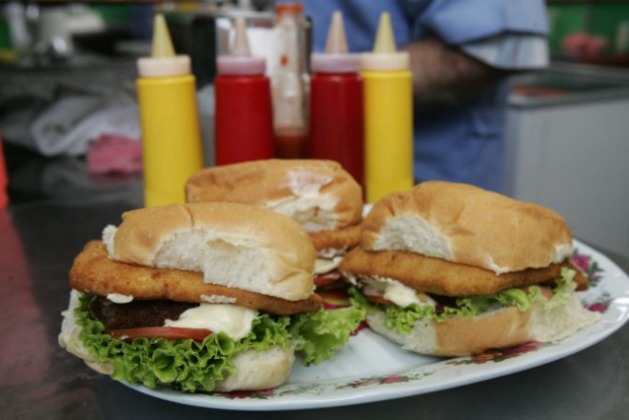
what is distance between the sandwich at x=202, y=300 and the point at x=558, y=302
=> 21.4cm
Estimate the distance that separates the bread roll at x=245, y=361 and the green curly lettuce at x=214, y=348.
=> 2.0cm
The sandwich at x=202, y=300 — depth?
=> 53.9cm
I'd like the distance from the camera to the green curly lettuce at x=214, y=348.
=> 52.4cm
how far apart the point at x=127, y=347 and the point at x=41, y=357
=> 8.9cm
